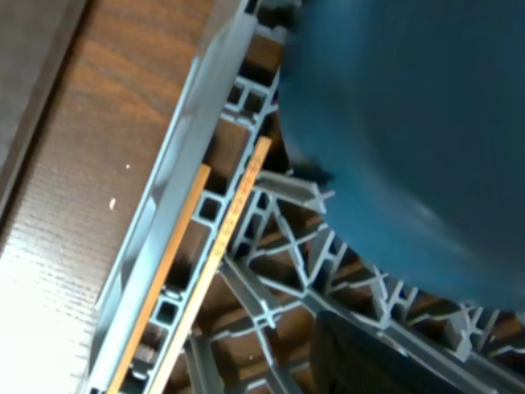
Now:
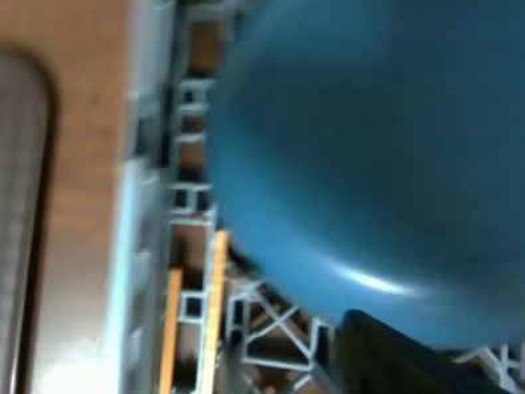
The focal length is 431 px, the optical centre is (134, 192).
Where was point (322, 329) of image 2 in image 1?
[325, 263]
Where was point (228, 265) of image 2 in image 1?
[261, 174]
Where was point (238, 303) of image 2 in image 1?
[255, 216]
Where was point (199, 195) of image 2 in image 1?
[249, 97]
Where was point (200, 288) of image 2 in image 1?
[222, 192]
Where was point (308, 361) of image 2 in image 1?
[304, 289]
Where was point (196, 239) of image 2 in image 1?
[229, 142]
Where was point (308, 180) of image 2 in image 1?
[435, 98]
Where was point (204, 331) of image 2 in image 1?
[214, 235]
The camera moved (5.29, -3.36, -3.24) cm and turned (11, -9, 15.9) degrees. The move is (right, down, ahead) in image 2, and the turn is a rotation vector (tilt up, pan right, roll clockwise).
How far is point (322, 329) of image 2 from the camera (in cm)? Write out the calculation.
Match in image 1: (325, 263)
Lens distortion: small
With the camera's turn undone = (325, 263) rotated by (-11, 9, -15.9) degrees = (449, 288)
Parallax in x = 449 - 322 = 127 px
Pixels from centre = 449 - 134 = 315 px
Depth = (focal length * move right - pixels from centre * move ahead) / parallax = (431 * 5.29 - 315 * (-3.24)) / 127 = (2279.99 - (-1020.6)) / 127 = 3300.59 / 127 = 26.0 cm
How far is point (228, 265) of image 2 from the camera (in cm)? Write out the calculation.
Match in image 1: (261, 174)
Lens distortion: small
With the camera's turn undone = (261, 174) rotated by (-11, 9, -15.9) degrees = (340, 211)
Parallax in x = 340 - 228 = 112 px
Pixels from centre = 340 - 134 = 206 px
Depth = (focal length * move right - pixels from centre * move ahead) / parallax = (431 * 5.29 - 206 * (-3.24)) / 112 = (2279.99 - (-667.44)) / 112 = 2947.43 / 112 = 26.3 cm
